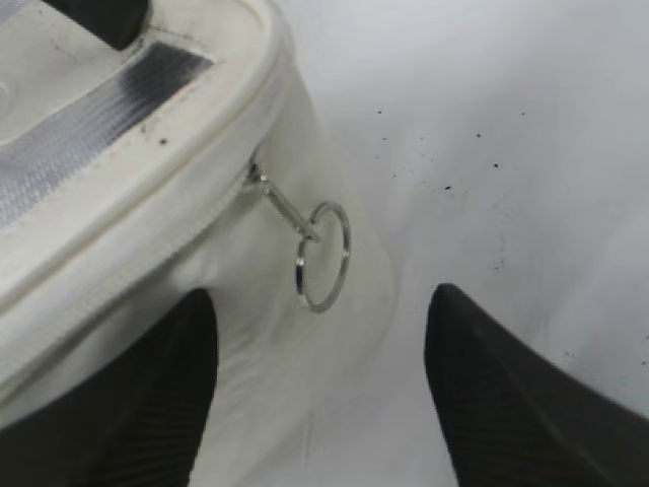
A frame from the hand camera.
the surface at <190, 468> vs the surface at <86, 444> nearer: the surface at <86, 444>
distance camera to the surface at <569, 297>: 15.8 cm
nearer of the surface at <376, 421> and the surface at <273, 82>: the surface at <273, 82>
